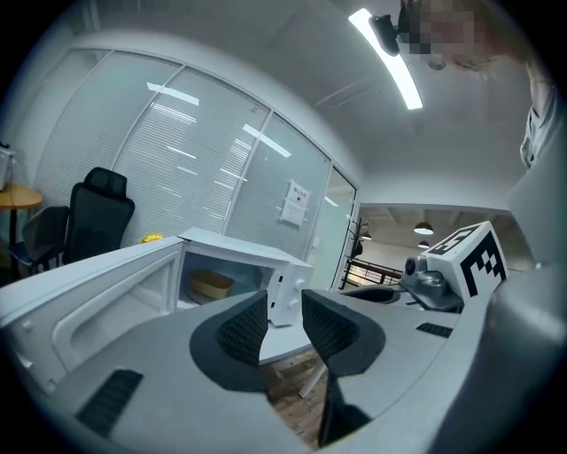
Query: Tell me the distance between the camera and the spot at pixel (x=314, y=280). Round it.
Result: 195 centimeters
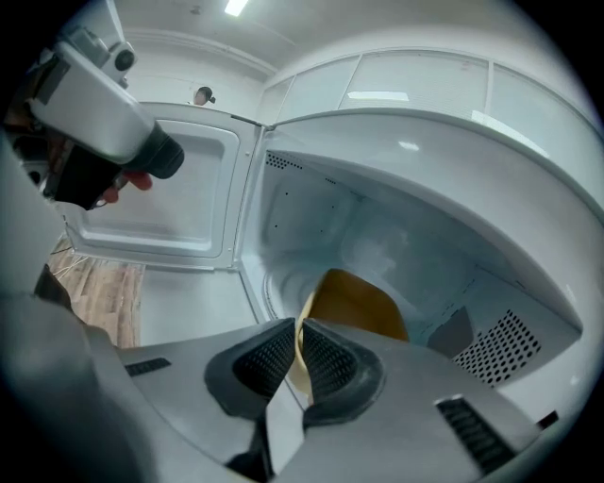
Query: Tell me the distance between the camera and the yellow container at (x=357, y=300). Round it.
Result: 19 centimeters
